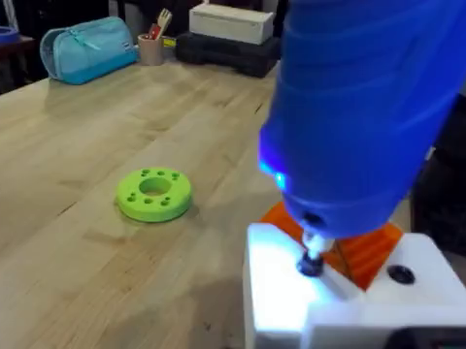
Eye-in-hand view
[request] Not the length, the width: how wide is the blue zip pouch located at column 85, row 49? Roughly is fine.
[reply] about 112 mm
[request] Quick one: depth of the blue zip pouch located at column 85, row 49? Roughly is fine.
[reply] about 716 mm
